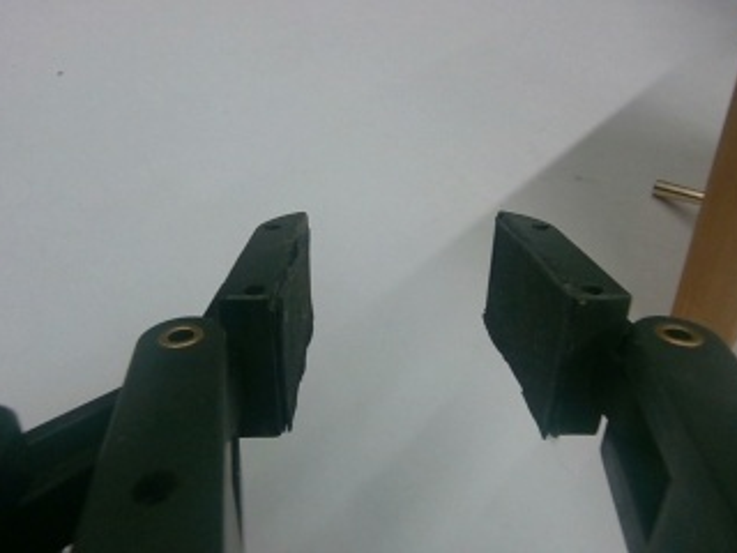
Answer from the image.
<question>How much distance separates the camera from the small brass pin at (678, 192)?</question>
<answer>255 mm</answer>
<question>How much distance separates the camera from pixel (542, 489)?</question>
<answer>161 mm</answer>
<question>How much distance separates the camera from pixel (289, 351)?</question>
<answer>85 mm</answer>
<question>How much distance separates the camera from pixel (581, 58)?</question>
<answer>330 mm</answer>
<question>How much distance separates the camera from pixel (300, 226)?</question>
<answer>103 mm</answer>
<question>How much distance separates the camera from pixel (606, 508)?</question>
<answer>161 mm</answer>
